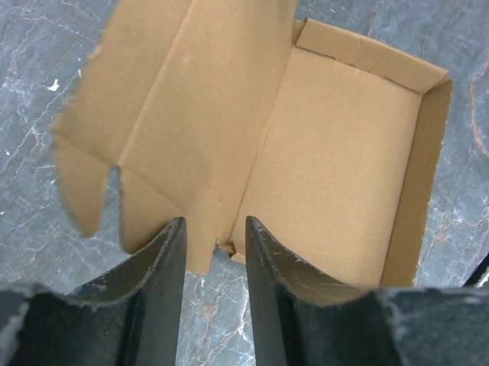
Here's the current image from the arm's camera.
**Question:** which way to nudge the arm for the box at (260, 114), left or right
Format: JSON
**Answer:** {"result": "right"}

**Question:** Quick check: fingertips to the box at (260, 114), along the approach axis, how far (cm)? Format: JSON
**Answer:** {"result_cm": 12.0}

